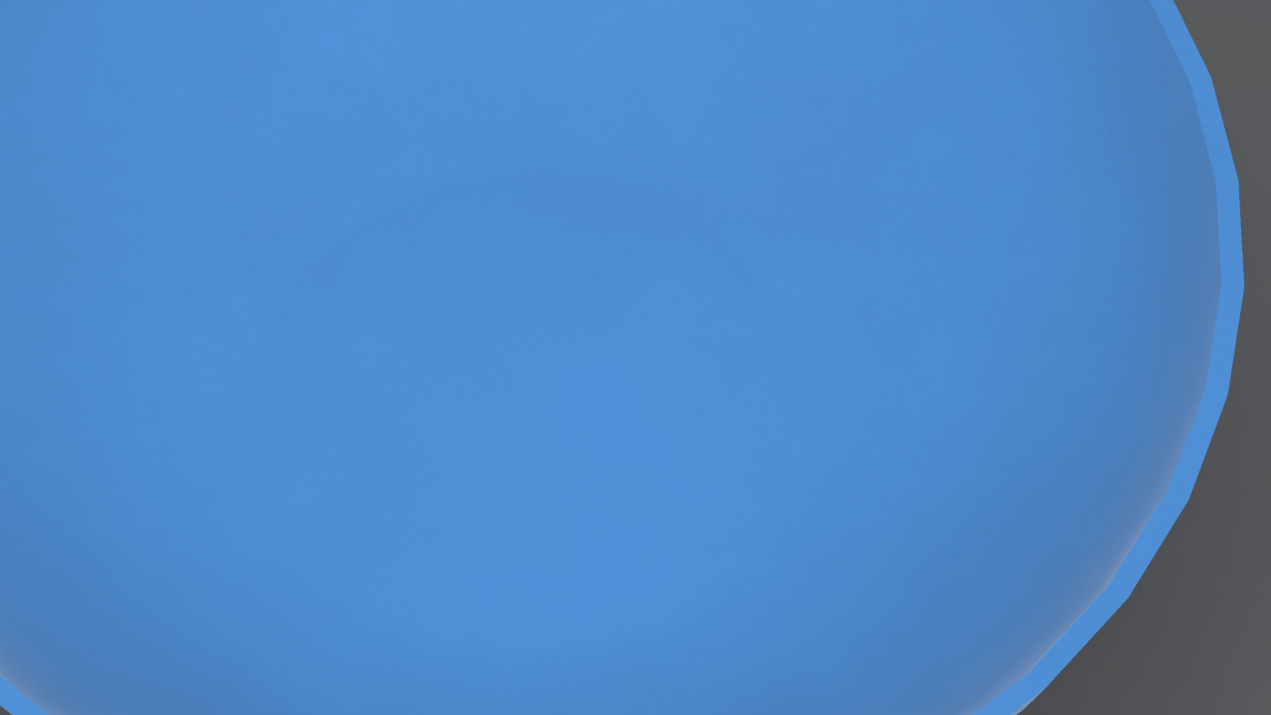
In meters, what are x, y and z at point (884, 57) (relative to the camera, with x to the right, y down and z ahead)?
(0.035, -0.043, 0.803)

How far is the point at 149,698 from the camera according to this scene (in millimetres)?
750

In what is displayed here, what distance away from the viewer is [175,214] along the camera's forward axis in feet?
2.626

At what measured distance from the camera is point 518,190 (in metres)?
0.807

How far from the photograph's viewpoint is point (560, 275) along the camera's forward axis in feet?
2.623

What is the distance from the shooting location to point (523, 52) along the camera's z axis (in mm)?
815

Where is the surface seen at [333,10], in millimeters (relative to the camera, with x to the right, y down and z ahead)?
(-43, -50, 812)

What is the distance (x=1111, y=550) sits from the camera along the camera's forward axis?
0.739m

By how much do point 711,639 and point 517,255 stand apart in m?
0.067

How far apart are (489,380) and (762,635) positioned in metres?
0.056

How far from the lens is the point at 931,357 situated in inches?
31.03

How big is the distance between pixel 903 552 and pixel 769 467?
0.024m

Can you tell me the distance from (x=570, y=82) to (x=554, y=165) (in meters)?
0.013

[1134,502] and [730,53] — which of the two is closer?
[1134,502]

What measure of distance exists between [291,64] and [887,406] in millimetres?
100

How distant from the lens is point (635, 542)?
777 millimetres

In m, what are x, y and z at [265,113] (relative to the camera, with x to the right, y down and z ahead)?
(-0.053, -0.035, 0.808)

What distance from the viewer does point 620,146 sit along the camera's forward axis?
0.810 meters

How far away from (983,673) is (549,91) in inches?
4.83

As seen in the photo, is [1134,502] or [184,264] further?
[184,264]
